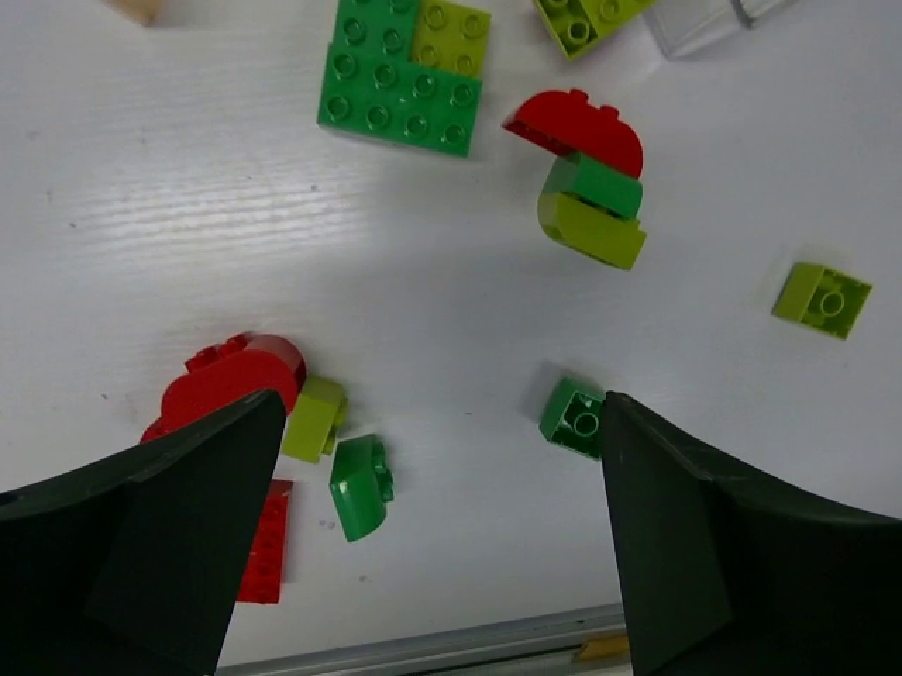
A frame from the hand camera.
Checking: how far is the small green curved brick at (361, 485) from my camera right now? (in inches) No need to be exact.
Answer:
~10 inches
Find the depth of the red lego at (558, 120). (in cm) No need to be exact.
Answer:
~24 centimetres
